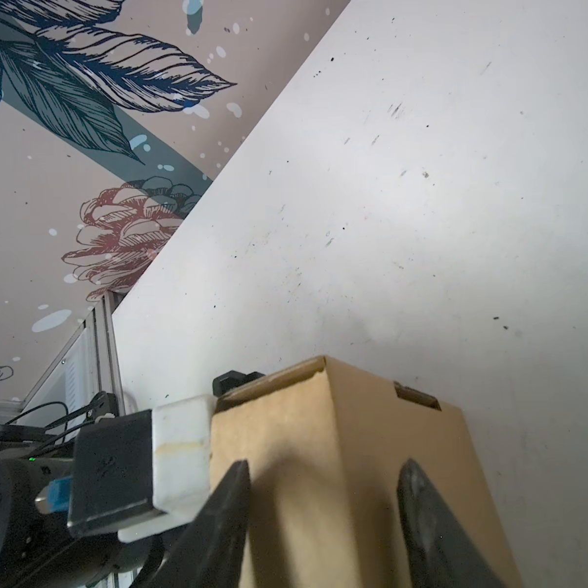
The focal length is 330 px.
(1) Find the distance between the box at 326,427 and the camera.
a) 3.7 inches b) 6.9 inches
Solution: a
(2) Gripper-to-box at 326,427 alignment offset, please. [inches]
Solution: left 0.0 inches, then up 0.5 inches
